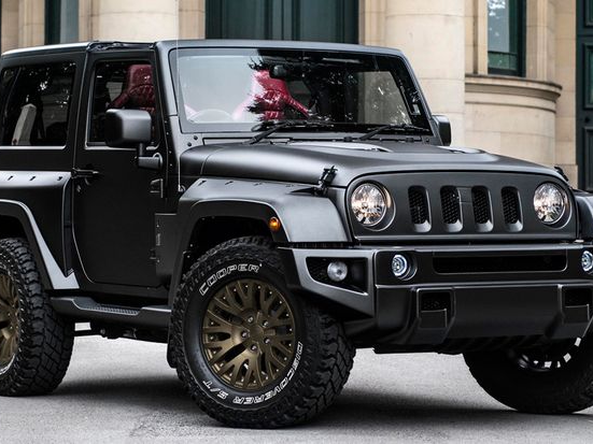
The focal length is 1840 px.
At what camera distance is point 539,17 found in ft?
90.1

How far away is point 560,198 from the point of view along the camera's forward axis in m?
8.98

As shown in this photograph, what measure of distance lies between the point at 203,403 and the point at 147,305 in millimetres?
1194

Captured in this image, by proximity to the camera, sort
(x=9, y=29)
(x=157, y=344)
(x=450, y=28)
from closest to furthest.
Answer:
1. (x=157, y=344)
2. (x=450, y=28)
3. (x=9, y=29)

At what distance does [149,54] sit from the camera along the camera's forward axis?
9.84 m

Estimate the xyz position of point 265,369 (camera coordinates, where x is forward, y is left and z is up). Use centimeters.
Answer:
(855, 15, -69)

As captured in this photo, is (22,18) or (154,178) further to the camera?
(22,18)

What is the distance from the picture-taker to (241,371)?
28.5 feet

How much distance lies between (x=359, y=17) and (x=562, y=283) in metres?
16.7

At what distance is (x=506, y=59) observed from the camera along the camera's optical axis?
89.4ft

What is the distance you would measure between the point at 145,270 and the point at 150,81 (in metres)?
1.03

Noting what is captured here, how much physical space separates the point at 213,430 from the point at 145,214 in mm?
1485

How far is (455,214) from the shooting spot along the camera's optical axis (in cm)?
861

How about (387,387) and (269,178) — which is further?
(387,387)

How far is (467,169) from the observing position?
28.5 feet

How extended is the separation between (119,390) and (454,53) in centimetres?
1199

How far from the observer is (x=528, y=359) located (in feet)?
31.9

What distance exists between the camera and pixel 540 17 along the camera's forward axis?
90.2ft

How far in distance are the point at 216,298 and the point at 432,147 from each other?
1.47m

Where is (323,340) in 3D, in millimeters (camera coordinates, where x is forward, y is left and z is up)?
(8242, -121, -532)

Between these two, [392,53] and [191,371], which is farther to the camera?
[392,53]

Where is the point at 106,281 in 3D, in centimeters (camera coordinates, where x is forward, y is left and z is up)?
(1005, 104, -32)

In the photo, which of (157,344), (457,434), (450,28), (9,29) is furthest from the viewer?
(9,29)
